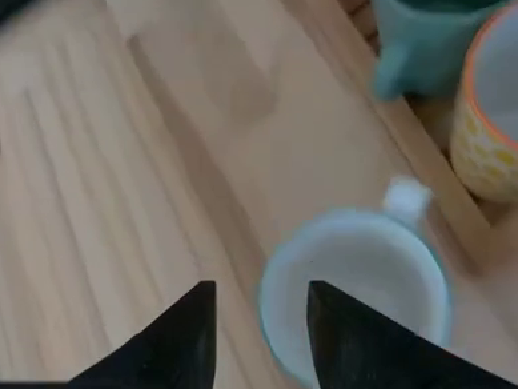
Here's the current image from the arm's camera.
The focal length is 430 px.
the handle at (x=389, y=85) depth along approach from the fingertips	157 millimetres.
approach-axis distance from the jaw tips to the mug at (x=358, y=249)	90 millimetres.
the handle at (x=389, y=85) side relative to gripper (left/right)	Right.
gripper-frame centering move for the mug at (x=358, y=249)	49 millimetres right, 22 millimetres down.
